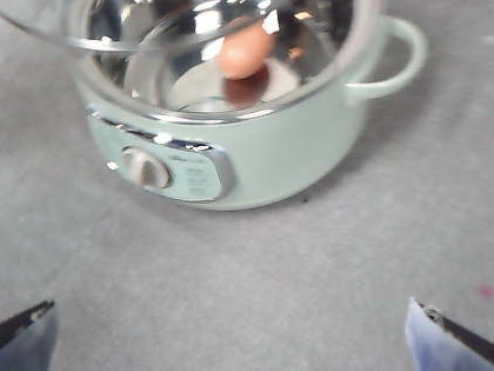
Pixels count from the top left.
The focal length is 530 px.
<question>How far off is the egg seen at x=247, y=51 from the hand's fingertips? I need it in centimeters. Answer in a sentence.</question>
<answer>It measures 37.7cm.</answer>
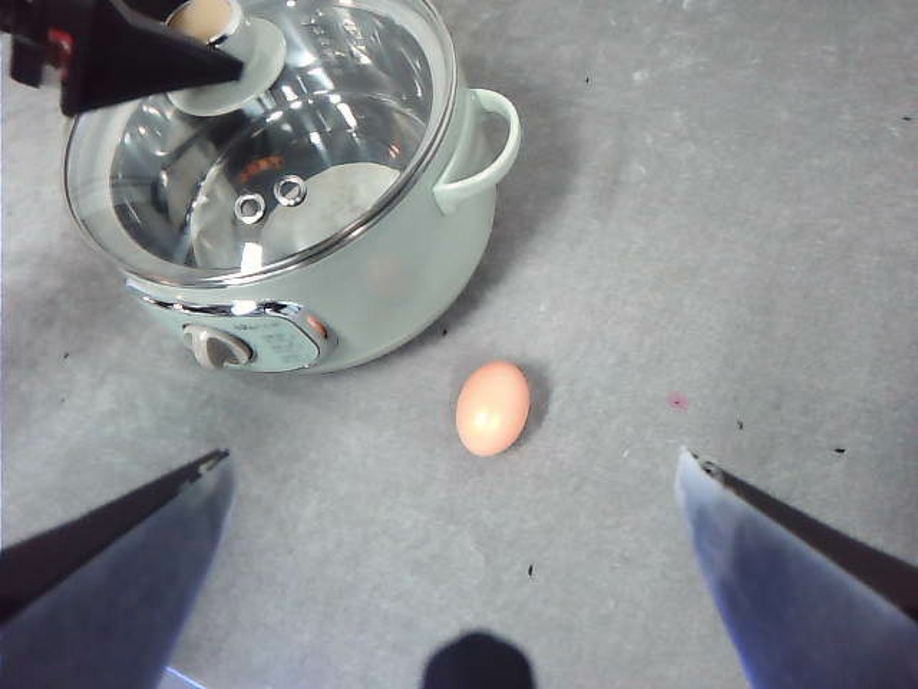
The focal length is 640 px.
<question>How far off is the pot seen at x=403, y=273 from the hand's fingertips? I need it in centimeters. Answer in a sentence.</question>
<answer>It measures 24.5cm.</answer>
